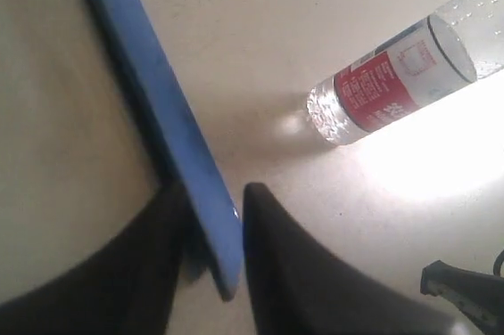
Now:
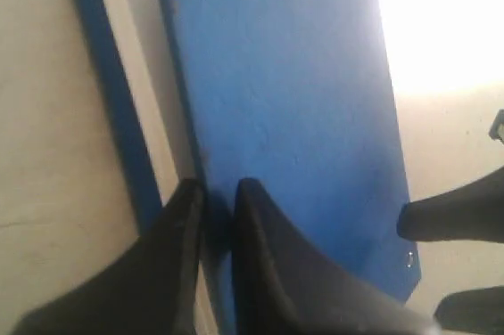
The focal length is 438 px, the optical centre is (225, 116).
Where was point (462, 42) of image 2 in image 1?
[434, 199]
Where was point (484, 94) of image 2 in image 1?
[473, 237]
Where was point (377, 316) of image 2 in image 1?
on the gripper
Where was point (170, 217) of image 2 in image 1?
on the gripper
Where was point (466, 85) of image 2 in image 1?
[450, 234]
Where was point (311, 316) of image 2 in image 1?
on the gripper
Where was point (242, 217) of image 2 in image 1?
on the gripper
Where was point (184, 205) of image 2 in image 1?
on the gripper
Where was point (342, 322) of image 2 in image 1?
on the gripper
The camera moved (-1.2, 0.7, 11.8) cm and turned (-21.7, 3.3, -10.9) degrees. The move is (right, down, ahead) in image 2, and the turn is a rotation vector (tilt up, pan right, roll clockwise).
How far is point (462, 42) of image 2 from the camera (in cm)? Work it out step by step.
In image 1: (434, 199)
Lens distortion: small
Corrected for the turn = (434, 199) rotated by (21.7, -3.3, 10.9) degrees = (398, 67)
Parallax in x = 398 - 462 = -64 px
Pixels from centre = 398 - 225 = 173 px
Depth = (focal length · move right - pixels from centre · move ahead) / parallax = (438 · (-1.2) - 173 · 11.8) / (-64) = (-525.6 - 2041.4) / (-64) = -2567 / (-64) = 40.1 cm
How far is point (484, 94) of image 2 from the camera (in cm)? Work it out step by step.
In image 1: (473, 237)
Lens distortion: small
Corrected for the turn = (473, 237) rotated by (21.7, -3.3, 10.9) degrees = (420, 107)
Parallax in x = 420 - 484 = -64 px
Pixels from centre = 420 - 225 = 195 px
Depth = (focal length · move right - pixels from centre · move ahead) / parallax = (438 · (-1.2) - 195 · 11.8) / (-64) = (-525.6 - 2301) / (-64) = -2826.6 / (-64) = 44.2 cm
